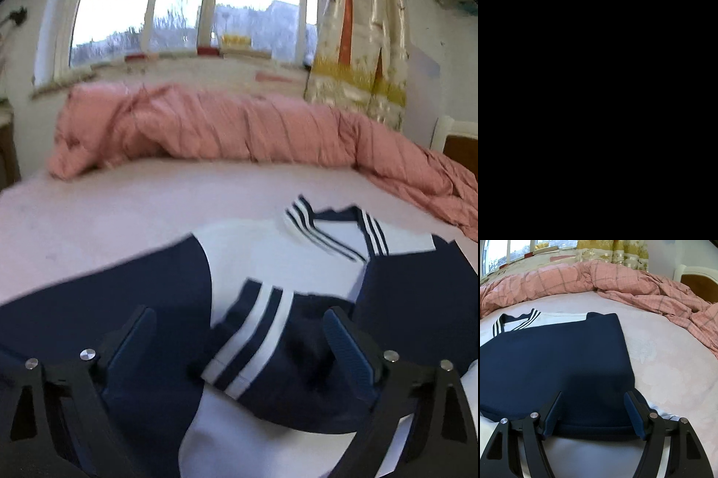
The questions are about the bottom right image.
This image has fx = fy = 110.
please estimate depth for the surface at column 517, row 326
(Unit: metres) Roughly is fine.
0.24 metres
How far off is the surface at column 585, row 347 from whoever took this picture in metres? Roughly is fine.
0.17 metres
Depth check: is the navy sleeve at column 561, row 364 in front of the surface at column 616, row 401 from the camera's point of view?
no
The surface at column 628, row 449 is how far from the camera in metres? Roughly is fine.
0.09 metres
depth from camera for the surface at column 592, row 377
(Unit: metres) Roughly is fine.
0.14 metres
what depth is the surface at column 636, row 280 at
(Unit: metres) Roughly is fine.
0.39 metres
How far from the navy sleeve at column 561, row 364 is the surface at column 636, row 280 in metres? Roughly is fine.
0.48 metres
